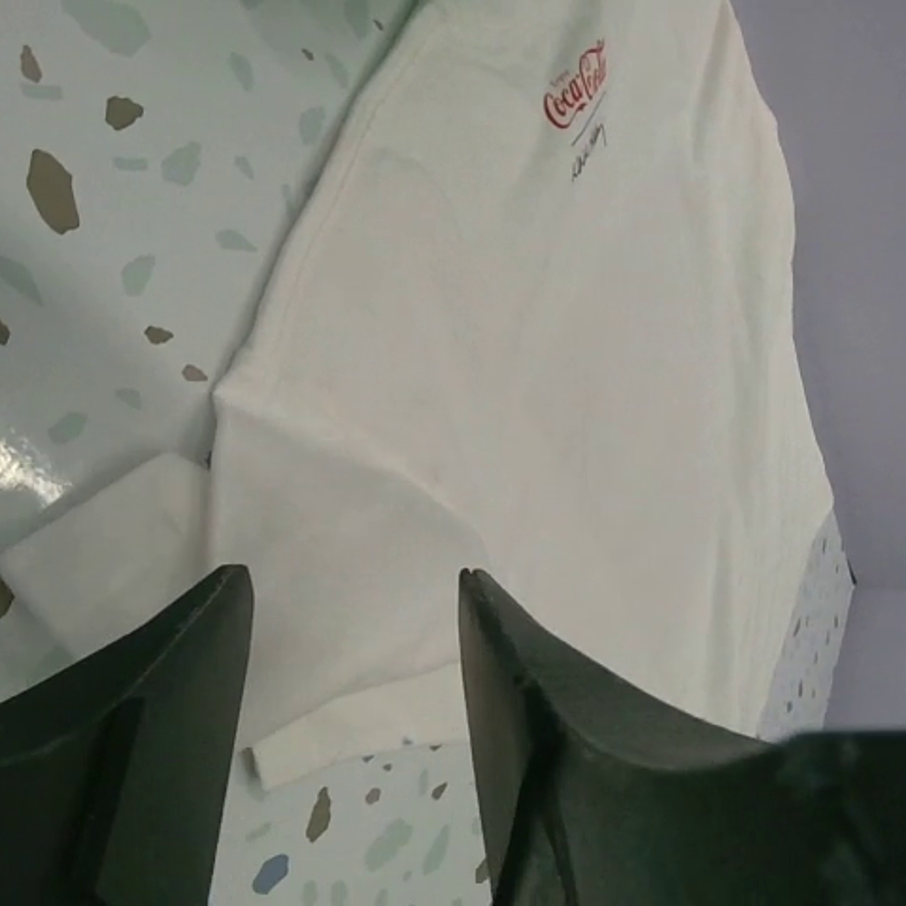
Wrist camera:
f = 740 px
Fill the blank with left or right so the sentence is correct for the camera view: 'The gripper is not to the ___ of the red script logo at (578, 91).'
=> right
If this photo were mirrored side-to-side, on which side of centre would the small dark scrawl at (589, 159) be: left or right?
=> left
